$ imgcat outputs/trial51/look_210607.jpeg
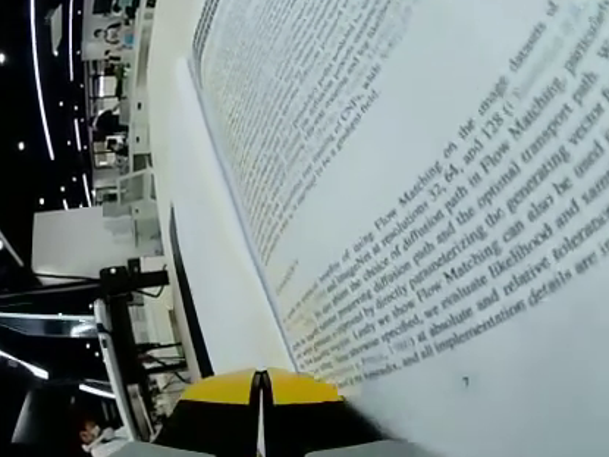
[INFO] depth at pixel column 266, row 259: 15cm
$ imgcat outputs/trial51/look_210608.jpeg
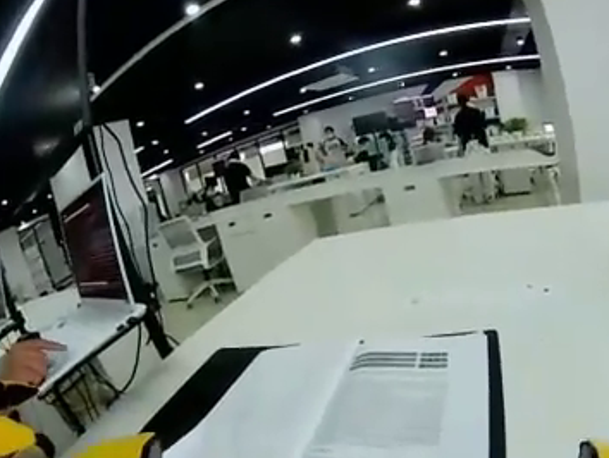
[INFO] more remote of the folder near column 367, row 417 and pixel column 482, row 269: Pixel column 482, row 269
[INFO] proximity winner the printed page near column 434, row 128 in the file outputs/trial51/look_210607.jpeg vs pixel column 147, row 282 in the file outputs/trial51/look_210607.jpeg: The printed page near column 434, row 128 in the file outputs/trial51/look_210607.jpeg
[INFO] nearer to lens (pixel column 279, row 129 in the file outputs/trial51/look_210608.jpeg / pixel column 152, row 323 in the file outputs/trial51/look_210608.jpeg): Pixel column 152, row 323 in the file outputs/trial51/look_210608.jpeg
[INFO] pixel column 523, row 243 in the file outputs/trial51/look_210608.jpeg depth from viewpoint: 71cm
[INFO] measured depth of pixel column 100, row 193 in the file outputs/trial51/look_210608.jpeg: 57cm
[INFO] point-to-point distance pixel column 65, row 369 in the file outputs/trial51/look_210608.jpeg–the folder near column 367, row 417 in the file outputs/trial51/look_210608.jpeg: 47cm
